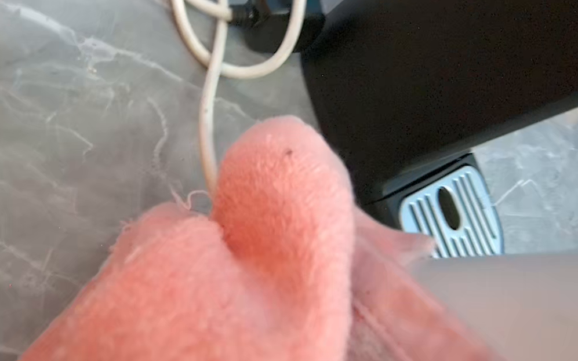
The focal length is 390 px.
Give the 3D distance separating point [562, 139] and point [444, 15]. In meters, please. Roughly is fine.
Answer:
Roughly 0.37 m.
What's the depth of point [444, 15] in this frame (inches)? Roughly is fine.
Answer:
Roughly 8 in from the viewpoint.
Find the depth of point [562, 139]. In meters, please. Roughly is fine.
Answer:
I'd estimate 0.47 m.
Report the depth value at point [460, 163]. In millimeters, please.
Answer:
It's 300 mm away.
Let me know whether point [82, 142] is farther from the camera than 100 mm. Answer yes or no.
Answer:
Yes
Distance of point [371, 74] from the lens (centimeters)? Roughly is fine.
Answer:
I'd estimate 23 cm.
